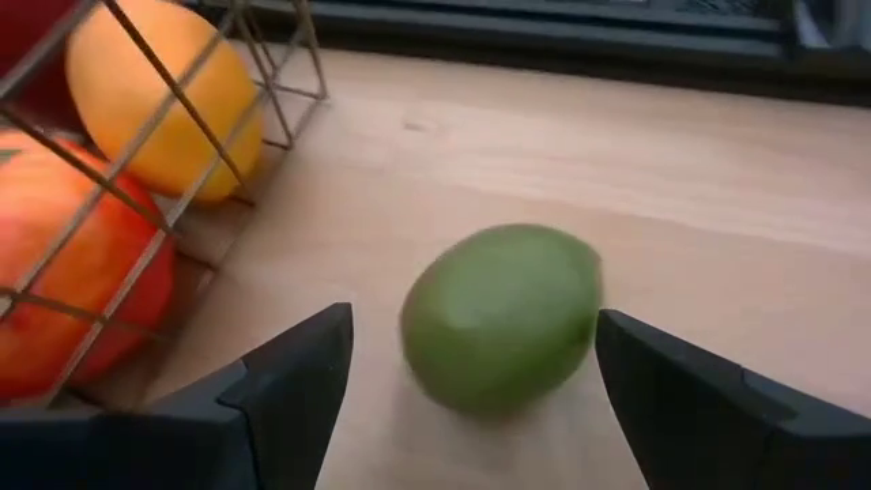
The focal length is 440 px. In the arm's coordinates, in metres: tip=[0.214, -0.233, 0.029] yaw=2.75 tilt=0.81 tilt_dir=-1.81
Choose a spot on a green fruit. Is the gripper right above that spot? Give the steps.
Green fruit: pixel (502, 317)
Spot straight below the gripper: (480, 321)
Gap right in the image ~ 0.005 m
Gap up in the image ~ 0.001 m
Image right, in the arm's axes = (cos(yaw), sin(yaw)) = (cos(2.75), sin(2.75)) = (-0.924, 0.382)
Image up, in the arm's axes = (-sin(yaw), cos(yaw)) = (-0.382, -0.924)
Move = gap right * image right + gap up * image up = 0.005 * (-0.924, 0.382) + 0.001 * (-0.382, -0.924) = (-0.005, 0.001) m
New position = tip + move = (0.214, -0.233) + (-0.005, 0.001) = (0.209, -0.232) m
Length of the move = sqrt((-0.005)**2 + 0.001**2) = 0.005 m
Lined up (within 0.02 m)? 0.005 < 0.02, so yes
